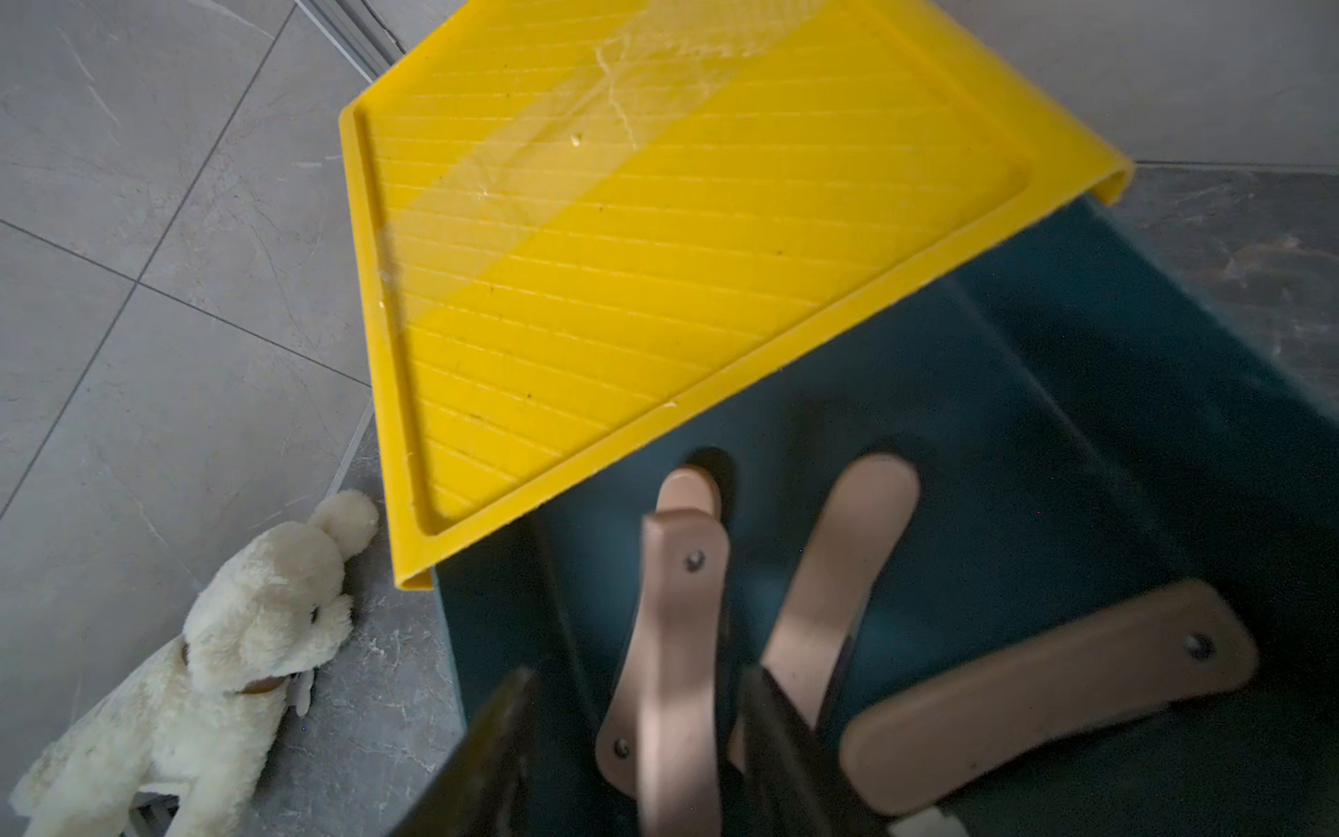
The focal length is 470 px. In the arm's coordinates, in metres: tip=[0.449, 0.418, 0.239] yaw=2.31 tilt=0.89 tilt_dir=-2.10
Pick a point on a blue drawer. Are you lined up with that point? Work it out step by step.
Blue drawer: pixel (1087, 361)
Going straight down, the gripper lands at: (649, 686)
Offset right in the image ≈ 0.103 m
Offset up in the image ≈ 0.070 m
Image right, in the arm's axes = (cos(yaw), sin(yaw)) = (cos(2.31), sin(2.31)) = (-0.674, 0.739)
Image up, in the arm's axes = (-sin(yaw), cos(yaw)) = (-0.739, -0.674)
Move = offset right × image right + offset up × image up = 0.103 × (-0.674, 0.739) + 0.070 × (-0.739, -0.674) = (-0.121, 0.029) m
New position = tip + move = (0.449, 0.418) + (-0.121, 0.029) = (0.328, 0.447) m
Length of the move = √((-0.121)² + 0.029²) = 0.124 m
Lined up (within 0.02 m)? 0.124 ≥ 0.02, so no
